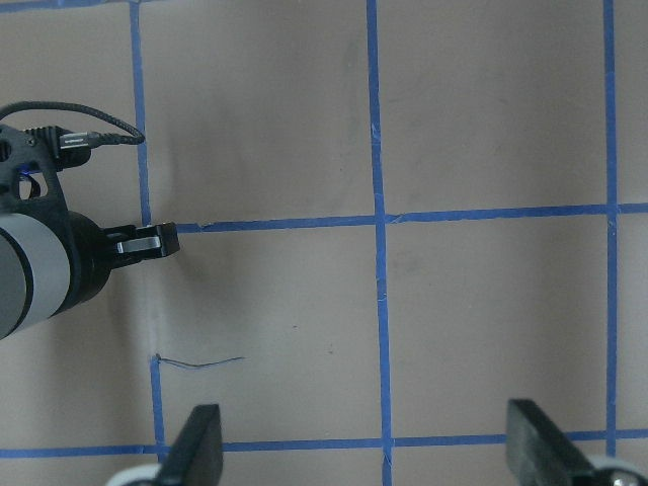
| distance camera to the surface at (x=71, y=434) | 20 inches |
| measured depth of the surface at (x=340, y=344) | 20 inches |
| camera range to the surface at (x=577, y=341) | 19 inches |
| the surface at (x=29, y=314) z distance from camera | 12 inches |
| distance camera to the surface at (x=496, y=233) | 19 inches |
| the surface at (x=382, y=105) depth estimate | 19 inches |
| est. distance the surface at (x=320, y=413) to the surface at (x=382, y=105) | 13 inches |
